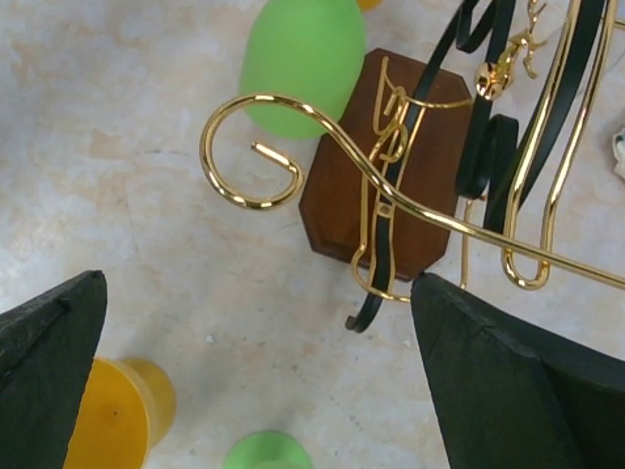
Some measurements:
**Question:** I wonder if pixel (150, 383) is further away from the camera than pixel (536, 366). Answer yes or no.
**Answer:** Yes.

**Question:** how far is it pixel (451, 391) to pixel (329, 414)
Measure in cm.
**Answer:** 33.3 cm.

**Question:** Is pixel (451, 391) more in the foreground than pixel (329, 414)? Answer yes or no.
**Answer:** Yes.

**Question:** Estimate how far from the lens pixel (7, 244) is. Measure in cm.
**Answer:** 42.7 cm.

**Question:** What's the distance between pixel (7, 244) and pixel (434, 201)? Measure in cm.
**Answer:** 38.4 cm.

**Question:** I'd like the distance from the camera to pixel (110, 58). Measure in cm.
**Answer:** 47.7 cm.

